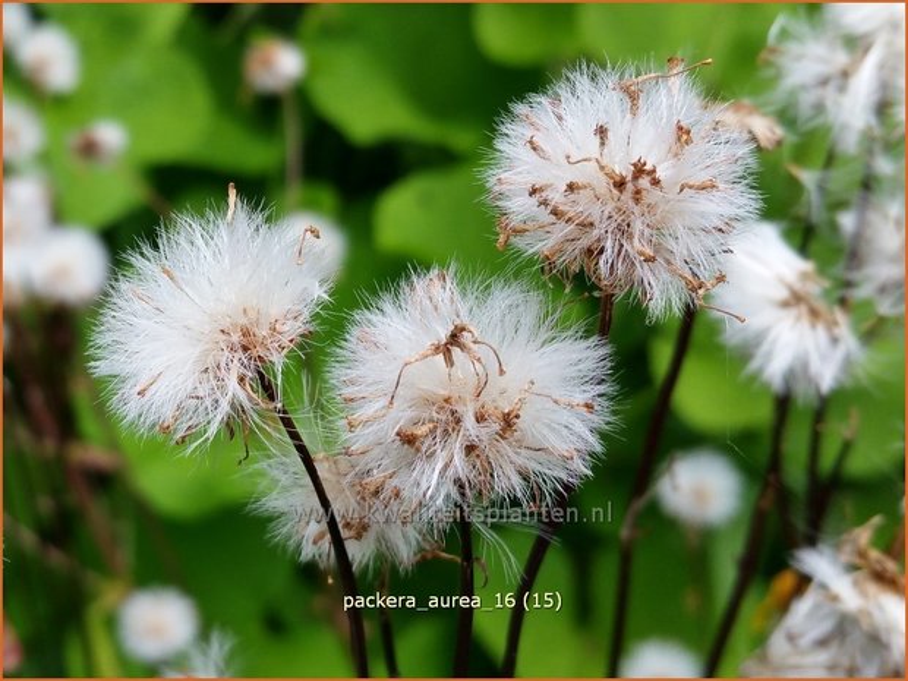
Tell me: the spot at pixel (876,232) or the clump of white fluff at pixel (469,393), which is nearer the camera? the clump of white fluff at pixel (469,393)
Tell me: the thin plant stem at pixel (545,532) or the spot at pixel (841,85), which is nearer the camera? the thin plant stem at pixel (545,532)
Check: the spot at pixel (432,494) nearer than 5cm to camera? no
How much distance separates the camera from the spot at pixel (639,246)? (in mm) 93mm
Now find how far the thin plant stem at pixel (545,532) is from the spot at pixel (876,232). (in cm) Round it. 6cm
